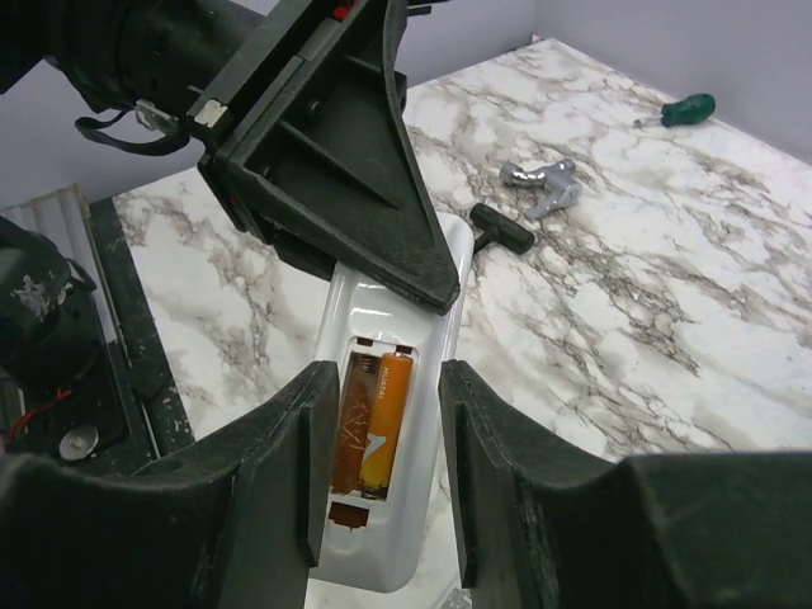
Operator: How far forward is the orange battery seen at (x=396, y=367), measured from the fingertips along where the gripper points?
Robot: 0.4 inches from the fingertips.
